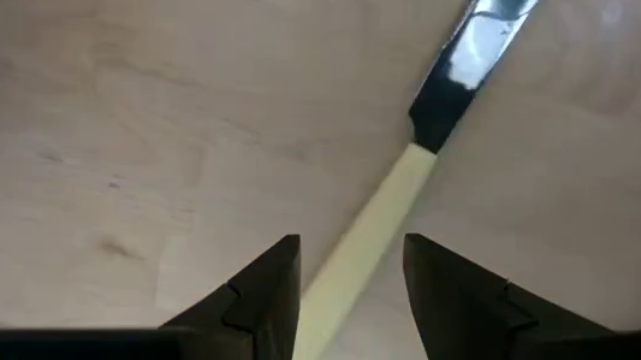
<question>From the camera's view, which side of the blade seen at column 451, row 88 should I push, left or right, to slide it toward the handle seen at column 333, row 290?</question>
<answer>right</answer>
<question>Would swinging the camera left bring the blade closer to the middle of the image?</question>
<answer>no</answer>
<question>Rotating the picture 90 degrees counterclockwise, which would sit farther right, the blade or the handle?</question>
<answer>the handle</answer>
